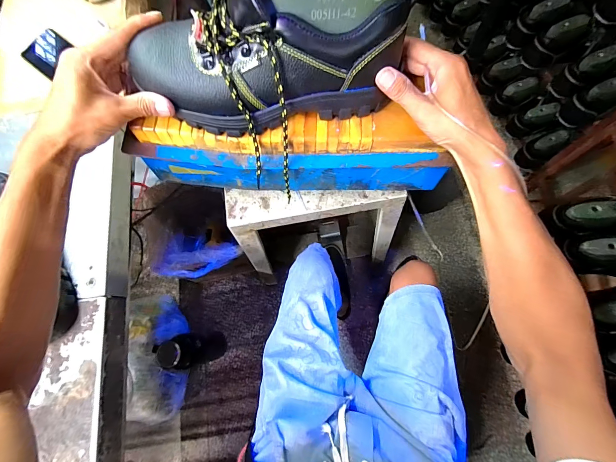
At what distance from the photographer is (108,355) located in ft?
1.365

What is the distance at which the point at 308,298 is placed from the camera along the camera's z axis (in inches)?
23.33

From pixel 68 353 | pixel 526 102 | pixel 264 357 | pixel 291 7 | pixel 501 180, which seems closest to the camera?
pixel 291 7

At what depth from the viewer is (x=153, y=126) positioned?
343 millimetres

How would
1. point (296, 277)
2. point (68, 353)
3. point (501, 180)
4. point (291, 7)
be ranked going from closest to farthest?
point (291, 7), point (501, 180), point (68, 353), point (296, 277)

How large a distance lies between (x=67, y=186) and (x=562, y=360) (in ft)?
1.654

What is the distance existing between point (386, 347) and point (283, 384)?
0.203 m

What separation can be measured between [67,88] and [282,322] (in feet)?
1.505

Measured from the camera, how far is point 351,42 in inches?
11.01

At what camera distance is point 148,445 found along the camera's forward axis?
3.207 ft

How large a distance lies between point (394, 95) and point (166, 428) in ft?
3.832

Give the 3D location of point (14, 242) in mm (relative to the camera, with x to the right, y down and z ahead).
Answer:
(-262, 10, 272)

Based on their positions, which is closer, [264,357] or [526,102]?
[264,357]

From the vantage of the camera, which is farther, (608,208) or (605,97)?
(605,97)

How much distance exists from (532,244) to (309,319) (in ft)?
1.256

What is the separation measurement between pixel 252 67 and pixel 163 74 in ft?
0.295

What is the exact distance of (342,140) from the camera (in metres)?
0.353

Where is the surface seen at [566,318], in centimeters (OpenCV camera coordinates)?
(23.6, 8.0, 27.8)

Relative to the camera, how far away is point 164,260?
2.851 ft

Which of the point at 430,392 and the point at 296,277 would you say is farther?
the point at 296,277

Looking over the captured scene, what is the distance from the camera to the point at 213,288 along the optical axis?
1.152 metres

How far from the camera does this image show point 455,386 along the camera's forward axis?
0.557 meters

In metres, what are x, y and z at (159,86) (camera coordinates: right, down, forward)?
(-0.148, -0.144, 0.306)
